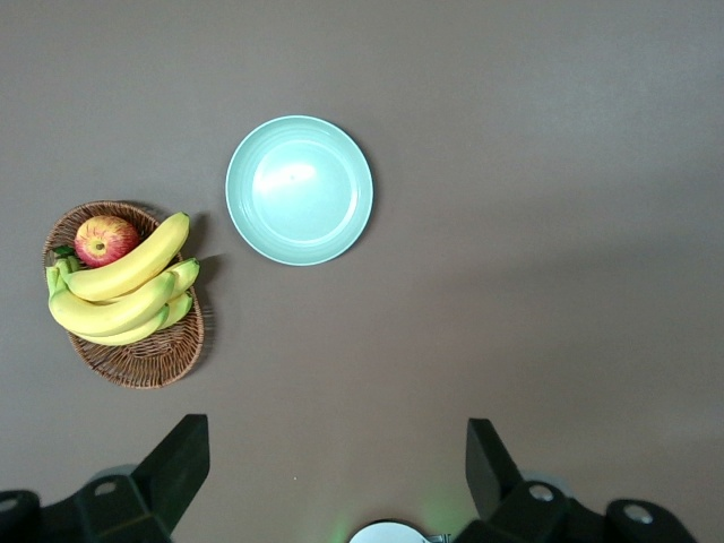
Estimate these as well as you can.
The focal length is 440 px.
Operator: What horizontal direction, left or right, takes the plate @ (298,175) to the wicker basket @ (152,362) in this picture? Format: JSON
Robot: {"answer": "left"}
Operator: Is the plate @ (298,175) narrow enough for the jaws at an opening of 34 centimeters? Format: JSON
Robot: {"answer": true}
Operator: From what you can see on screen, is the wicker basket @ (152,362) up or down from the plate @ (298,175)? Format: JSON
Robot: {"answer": "down"}
